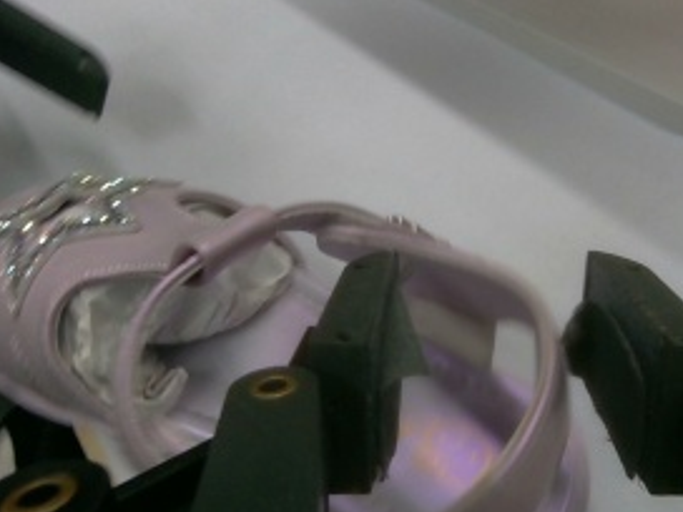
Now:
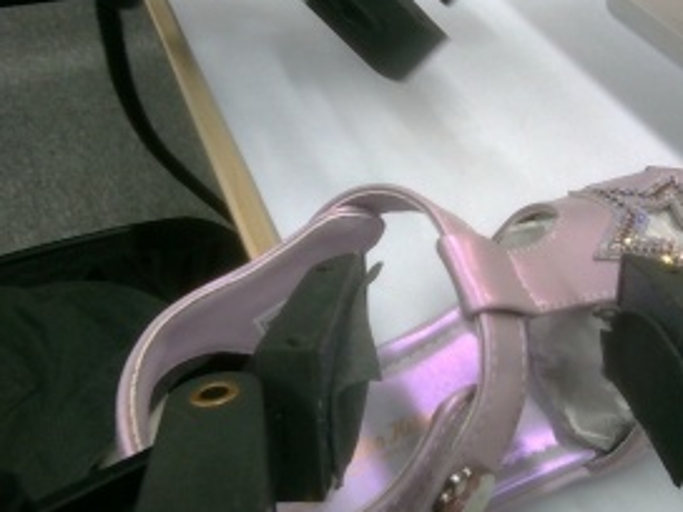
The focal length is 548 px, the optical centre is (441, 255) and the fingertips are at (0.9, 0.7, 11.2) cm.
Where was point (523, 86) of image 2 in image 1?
[263, 53]
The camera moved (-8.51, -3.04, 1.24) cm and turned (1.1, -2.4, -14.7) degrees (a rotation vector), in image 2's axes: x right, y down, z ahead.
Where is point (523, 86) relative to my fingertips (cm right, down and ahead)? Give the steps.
In image 1: (263, 53)
Lens distortion: small
With the camera's turn undone = (263, 53) rotated by (-1.1, 2.4, 14.7) degrees = (343, 32)
Shift in x = 343 - 523 = -180 px
Pixels from centre = 343 - 441 = -98 px
Depth = (focal length * move right - pixels from centre * move ahead) / shift = (548 * (-8.51) - (-98) * 1.24) / (-180) = (-4663.48 - (-121.52)) / (-180) = -4541.96 / (-180) = 25.2 cm
Right of the camera = (x - centre x) * depth / focal length = (523 - 441) * 25.2 / 548 = 3.8 cm
Down from the camera = (y - centre y) * depth / focal length = (86 - 255) * 25.2 / 548 = -7.8 cm
From the fingertips = (right, down, depth) - fingertips = (3.8, -7.8, 25.2) - (0.9, 0.7, 11.2) = (2.9, -8.5, 14.0) cm
Between the fingers? no
